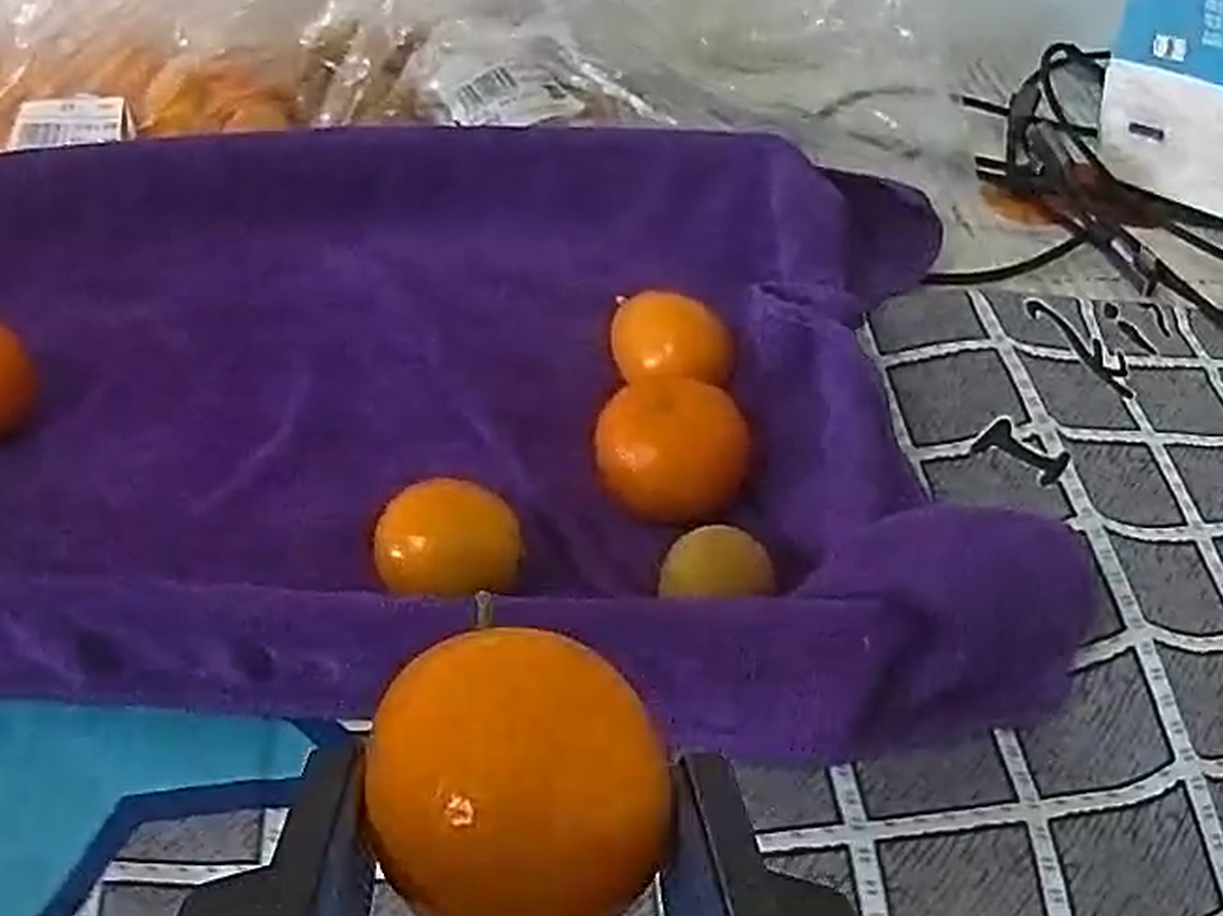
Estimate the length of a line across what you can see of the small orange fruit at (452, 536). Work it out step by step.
True size ≈ 3.4 cm
Edges: (373, 536), (519, 536)
Apparent size = 519 - 373 = 146 px
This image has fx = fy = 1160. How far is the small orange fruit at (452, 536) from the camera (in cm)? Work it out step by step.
Distance from the camera = focal length × true size / apparent size = 1160 × 3.4 / 146 = 27.0 cm
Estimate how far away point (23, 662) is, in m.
0.260
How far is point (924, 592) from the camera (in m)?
0.237
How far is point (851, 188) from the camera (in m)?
0.373
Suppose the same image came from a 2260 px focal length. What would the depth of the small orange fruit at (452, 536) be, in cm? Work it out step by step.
Distance from the camera = focal length × true size / apparent size = 2260 × 3.4 / 146 = 52.6 cm
